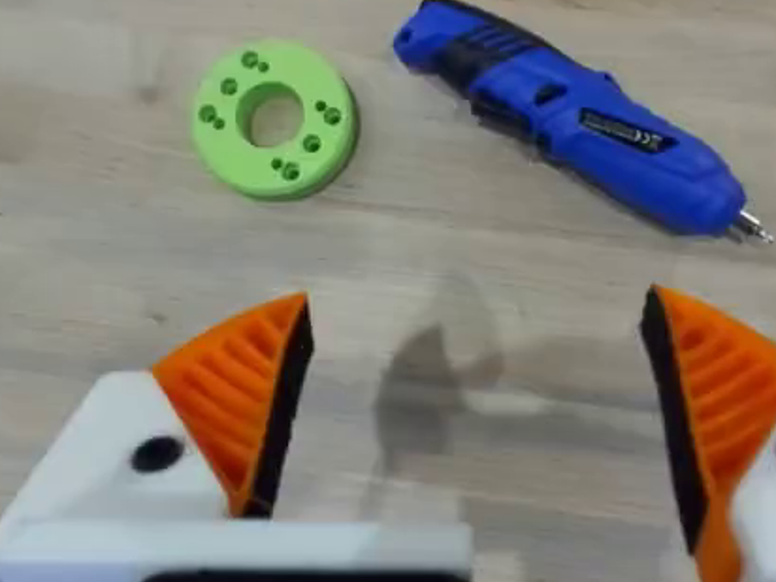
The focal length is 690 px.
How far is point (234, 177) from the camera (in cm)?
37.6
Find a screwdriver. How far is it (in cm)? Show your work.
Location: (575, 112)
Endpoints: (411, 15), (771, 235)
Size in pixels = √((771 − 411)² + (235 − 15)²) = 422 px
Real size ≈ 23.1 cm
Distance = focal length × real size ÷ size in pixels = 690 × 23.1 ÷ 422 = 37.8 cm
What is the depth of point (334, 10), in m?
0.41
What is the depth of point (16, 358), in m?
0.39
